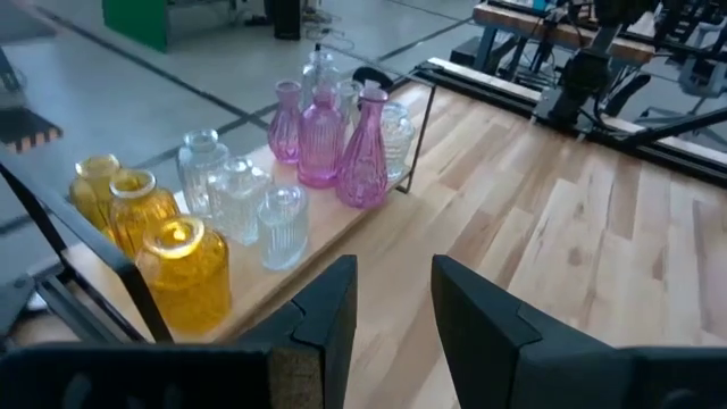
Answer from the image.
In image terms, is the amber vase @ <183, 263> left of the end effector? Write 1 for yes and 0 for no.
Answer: 1
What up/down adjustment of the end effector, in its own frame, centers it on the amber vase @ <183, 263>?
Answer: down: 8.3 cm
